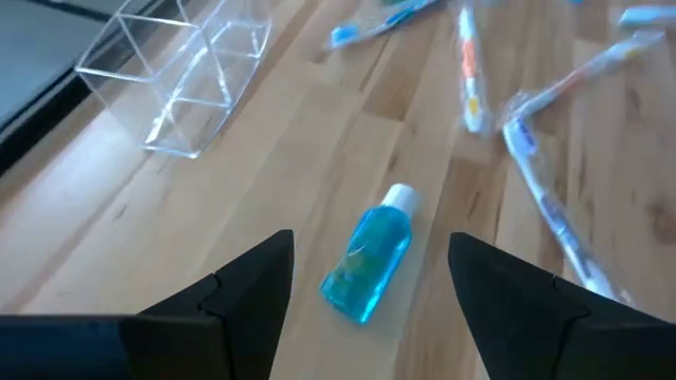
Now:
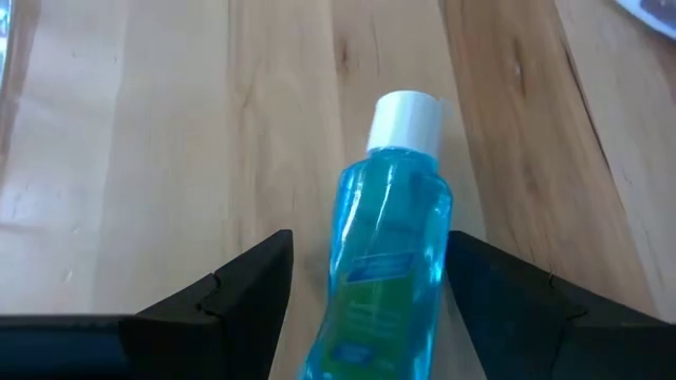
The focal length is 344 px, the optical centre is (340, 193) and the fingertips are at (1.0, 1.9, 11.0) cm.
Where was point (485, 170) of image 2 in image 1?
[433, 242]
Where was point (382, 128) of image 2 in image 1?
[390, 197]
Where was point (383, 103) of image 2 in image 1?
[394, 187]
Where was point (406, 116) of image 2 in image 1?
[401, 196]
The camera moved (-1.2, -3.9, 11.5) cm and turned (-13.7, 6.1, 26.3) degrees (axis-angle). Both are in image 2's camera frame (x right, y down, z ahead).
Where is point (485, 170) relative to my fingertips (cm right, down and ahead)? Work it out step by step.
Match in image 1: (433, 242)
Lens distortion: small
Corrected for the turn = (433, 242) rotated by (13.7, -6.1, -26.3) degrees = (390, 124)
Parallax in x = 390 - 485 = -95 px
Pixels from centre = 390 - 340 = 50 px
Depth = (focal length * move right - pixels from centre * move ahead) / parallax = (344 * (-1.2) - 50 * 11.5) / (-95) = (-412.8 - 575) / (-95) = -987.8 / (-95) = 10.4 cm
Right of the camera = (x - centre x) * depth / focal length = (485 - 340) * 10.4 / 344 = 4.4 cm
Down from the camera = (y - centre y) * depth / focal length = (170 - 193) * 10.4 / 344 = -0.7 cm
From the fingertips = (right, down, depth) - fingertips = (4.4, -0.7, 10.4) - (1.0, 1.9, 11.0) = (3.4, -2.6, -0.6) cm
Is that point where the fingertips would close? no
